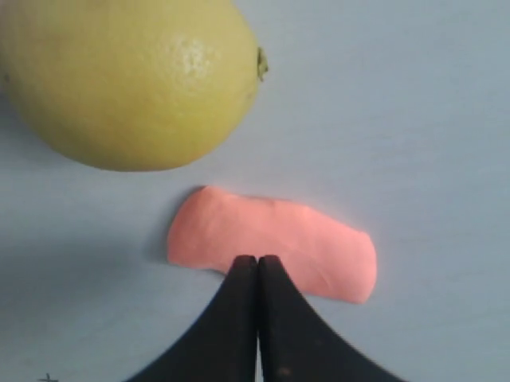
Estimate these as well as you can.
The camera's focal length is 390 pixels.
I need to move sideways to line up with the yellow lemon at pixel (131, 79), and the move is 1 inch left.
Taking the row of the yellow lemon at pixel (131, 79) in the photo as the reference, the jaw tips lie below it.
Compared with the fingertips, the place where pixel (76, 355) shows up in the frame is lower.
